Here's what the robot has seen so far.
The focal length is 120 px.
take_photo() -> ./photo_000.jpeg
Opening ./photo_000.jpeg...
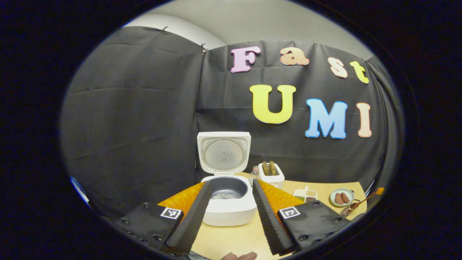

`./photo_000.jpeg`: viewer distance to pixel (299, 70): 67.1 cm
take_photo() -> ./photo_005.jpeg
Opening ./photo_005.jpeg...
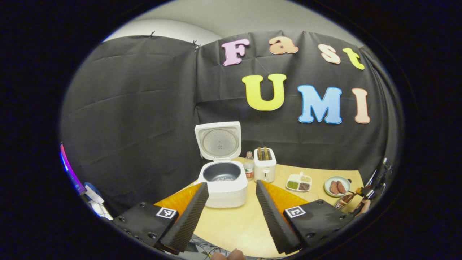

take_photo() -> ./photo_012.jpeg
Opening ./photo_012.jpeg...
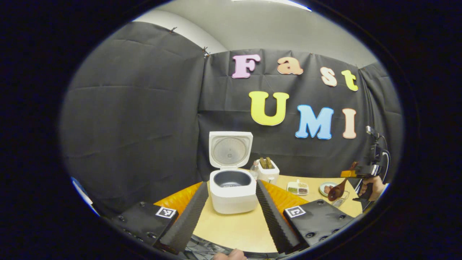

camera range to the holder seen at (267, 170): 70.9 cm
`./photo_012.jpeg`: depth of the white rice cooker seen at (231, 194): 42.5 cm
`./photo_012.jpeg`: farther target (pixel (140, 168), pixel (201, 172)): pixel (201, 172)
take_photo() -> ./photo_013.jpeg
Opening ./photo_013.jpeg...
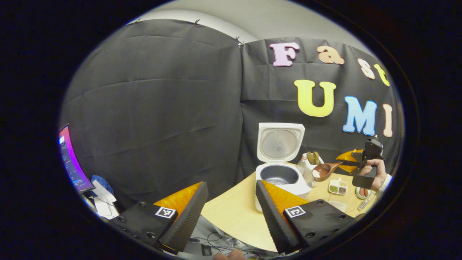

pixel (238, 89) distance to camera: 112.7 cm
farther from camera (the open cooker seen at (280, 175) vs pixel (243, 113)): pixel (243, 113)
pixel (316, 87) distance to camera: 69.4 cm
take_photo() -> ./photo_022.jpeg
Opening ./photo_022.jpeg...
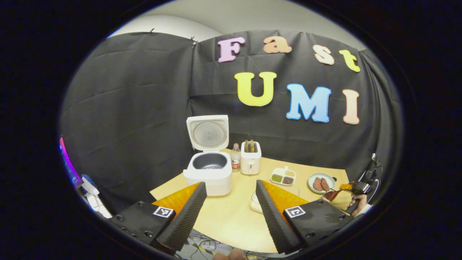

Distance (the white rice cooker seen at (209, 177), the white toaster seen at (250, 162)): 31.5 cm
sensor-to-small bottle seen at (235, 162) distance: 77.1 cm
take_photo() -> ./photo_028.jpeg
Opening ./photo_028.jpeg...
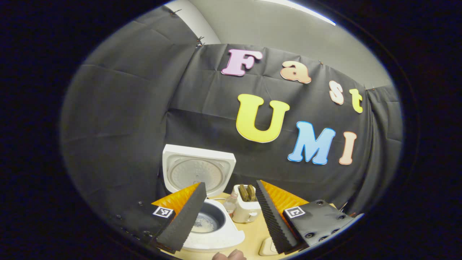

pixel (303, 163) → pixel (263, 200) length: 77.0 cm
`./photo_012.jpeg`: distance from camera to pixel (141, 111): 61.6 cm
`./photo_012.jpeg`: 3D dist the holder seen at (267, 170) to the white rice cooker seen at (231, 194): 37.7 cm
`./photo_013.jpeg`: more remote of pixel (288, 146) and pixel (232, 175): pixel (232, 175)
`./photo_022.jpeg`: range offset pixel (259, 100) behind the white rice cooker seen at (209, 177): 42.0 cm
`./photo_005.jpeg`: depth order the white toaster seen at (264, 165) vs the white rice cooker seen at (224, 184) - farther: the white toaster
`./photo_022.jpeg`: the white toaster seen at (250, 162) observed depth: 71.2 cm
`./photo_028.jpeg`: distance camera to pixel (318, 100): 62.3 cm
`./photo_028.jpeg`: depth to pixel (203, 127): 83.0 cm
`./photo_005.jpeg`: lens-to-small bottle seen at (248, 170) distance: 70.5 cm
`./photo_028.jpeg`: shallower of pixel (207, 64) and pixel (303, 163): pixel (303, 163)
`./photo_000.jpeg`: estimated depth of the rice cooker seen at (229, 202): 36.1 cm
